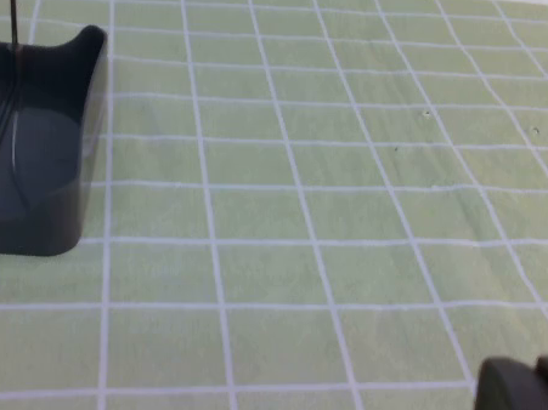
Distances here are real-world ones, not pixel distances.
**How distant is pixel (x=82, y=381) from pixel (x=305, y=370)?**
Roughly 3.6 inches.

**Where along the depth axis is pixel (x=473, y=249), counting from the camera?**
Roughly 15.2 inches.

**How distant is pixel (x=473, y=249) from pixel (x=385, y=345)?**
Roughly 3.5 inches.

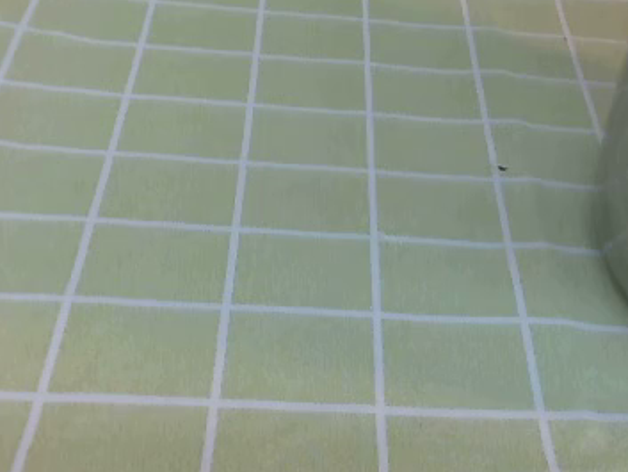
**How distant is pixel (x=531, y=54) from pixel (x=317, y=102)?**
Roughly 4.5 inches.

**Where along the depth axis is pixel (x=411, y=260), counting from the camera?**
Roughly 14.8 inches.

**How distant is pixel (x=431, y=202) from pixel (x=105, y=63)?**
Roughly 6.2 inches.

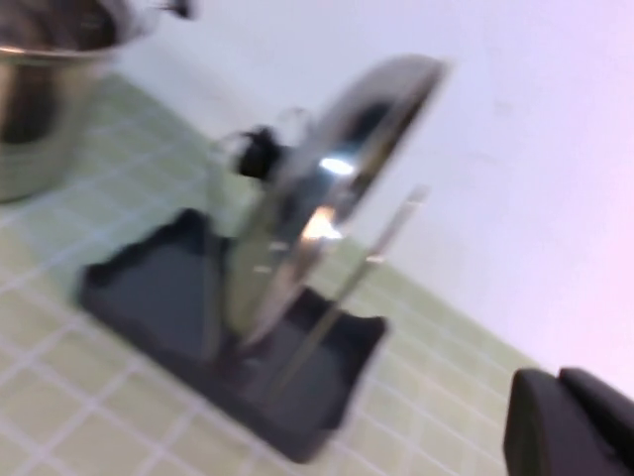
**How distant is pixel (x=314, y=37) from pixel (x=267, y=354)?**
Roughly 12.1 inches.

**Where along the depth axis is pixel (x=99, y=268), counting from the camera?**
Roughly 16.6 inches.

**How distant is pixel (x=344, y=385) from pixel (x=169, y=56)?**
Roughly 15.5 inches.

